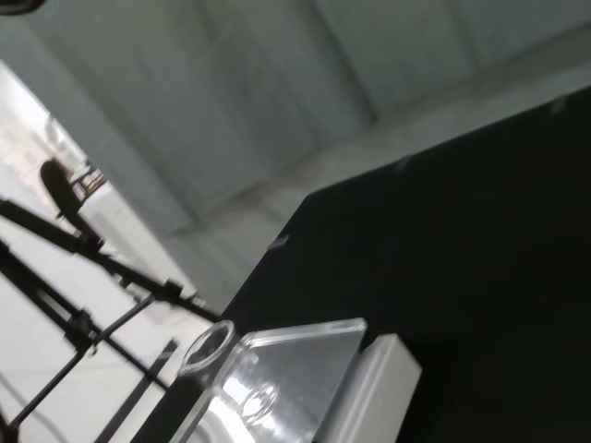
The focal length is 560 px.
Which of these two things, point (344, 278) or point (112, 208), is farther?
point (112, 208)

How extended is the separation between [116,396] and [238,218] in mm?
1666

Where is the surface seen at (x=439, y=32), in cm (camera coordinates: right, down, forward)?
(20.8, -28.0, 83.8)

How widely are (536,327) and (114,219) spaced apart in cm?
274.4

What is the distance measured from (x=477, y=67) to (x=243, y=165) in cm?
52.9

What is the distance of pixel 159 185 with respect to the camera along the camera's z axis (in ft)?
4.466

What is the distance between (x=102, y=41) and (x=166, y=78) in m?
0.148

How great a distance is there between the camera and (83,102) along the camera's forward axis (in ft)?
4.199

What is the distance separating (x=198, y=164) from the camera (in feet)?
4.121

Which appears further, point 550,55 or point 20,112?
point 20,112

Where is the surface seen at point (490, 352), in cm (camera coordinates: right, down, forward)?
(16.3, 11.0, 48.3)

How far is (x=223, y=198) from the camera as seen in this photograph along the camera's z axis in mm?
1294

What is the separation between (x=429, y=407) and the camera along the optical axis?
1.566 feet

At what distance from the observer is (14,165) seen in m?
2.820

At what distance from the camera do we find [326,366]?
507mm

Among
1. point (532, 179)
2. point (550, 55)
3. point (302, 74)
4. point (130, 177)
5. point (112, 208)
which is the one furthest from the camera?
point (112, 208)

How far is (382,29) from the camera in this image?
2.854 feet

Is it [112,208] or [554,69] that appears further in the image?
[112,208]

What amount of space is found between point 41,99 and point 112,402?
1683mm

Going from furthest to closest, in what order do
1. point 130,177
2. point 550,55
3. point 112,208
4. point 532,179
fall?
point 112,208 > point 130,177 > point 550,55 > point 532,179

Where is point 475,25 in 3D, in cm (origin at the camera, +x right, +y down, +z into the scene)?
(25.2, -28.1, 81.1)

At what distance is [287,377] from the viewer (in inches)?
20.80

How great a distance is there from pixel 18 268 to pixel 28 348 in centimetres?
161.6
